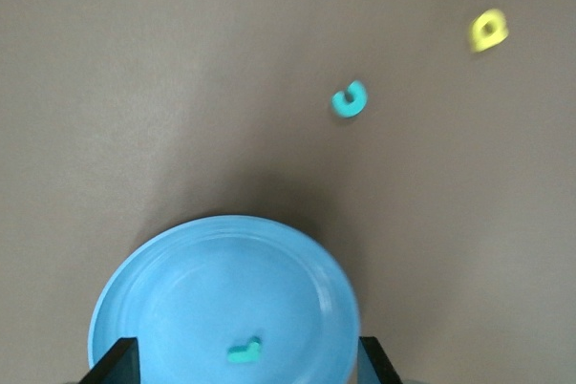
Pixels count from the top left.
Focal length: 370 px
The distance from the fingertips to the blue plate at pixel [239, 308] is 12.5 centimeters.
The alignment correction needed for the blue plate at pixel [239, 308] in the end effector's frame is 1.6 centimeters left and 2.9 centimeters down.
